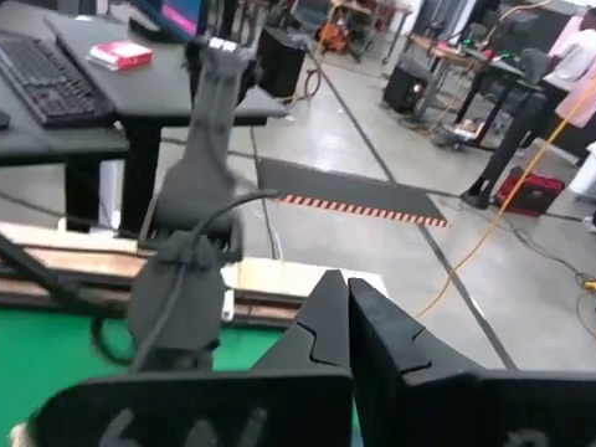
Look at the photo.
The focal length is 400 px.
[request] Camera distance of the spot at pixel 368,111?
[reply] Roughly 14.6 feet
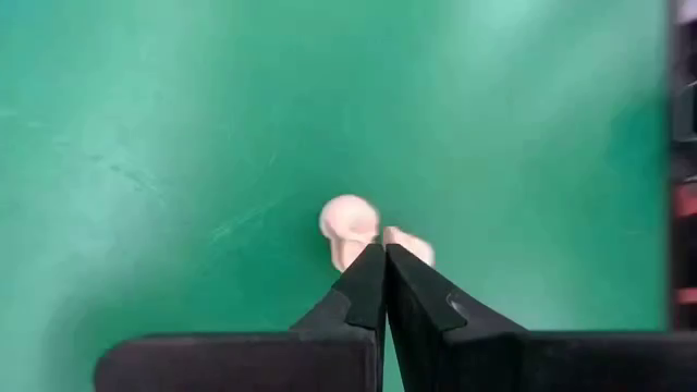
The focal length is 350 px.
[request] Camera distance of the spot at pixel 500,99?
[reply] Roughly 0.7 feet
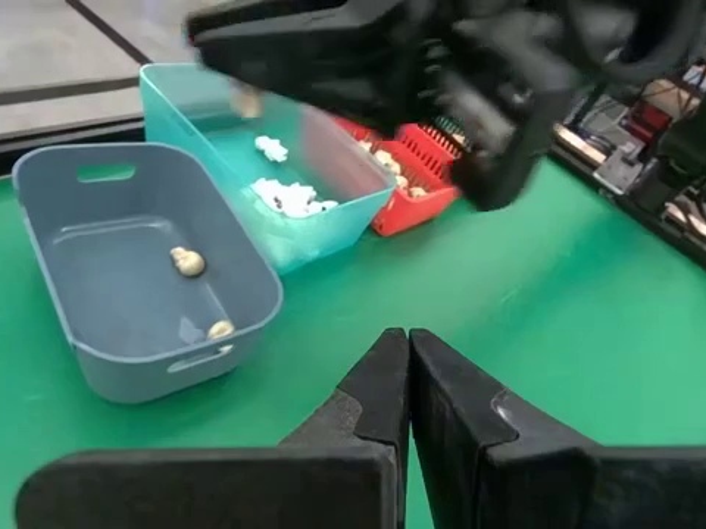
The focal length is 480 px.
[request] Camera distance of the spot at pixel 183,265?
[reply] Roughly 1.0 feet
